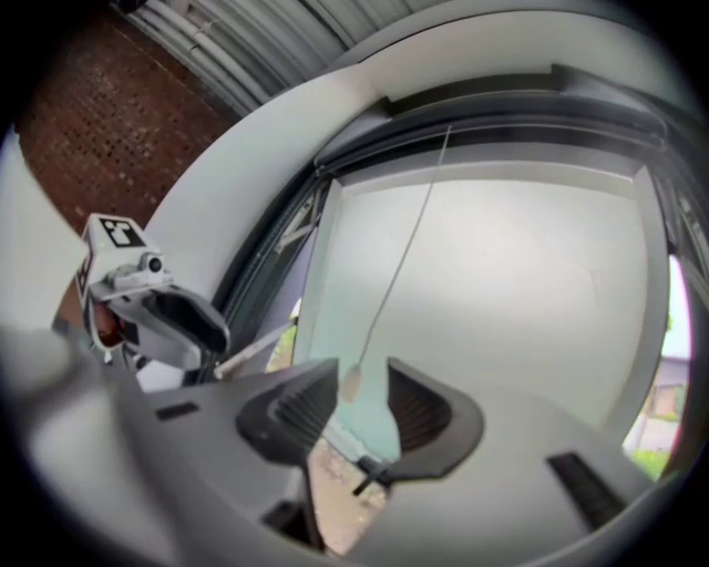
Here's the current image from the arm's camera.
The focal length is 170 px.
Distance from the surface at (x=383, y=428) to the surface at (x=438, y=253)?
41.6 centimetres

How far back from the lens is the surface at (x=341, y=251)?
49.6 centimetres

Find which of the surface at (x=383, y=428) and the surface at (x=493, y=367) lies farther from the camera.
The surface at (x=383, y=428)

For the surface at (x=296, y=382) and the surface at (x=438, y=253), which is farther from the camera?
The surface at (x=438, y=253)

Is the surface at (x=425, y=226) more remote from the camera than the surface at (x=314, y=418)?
Yes

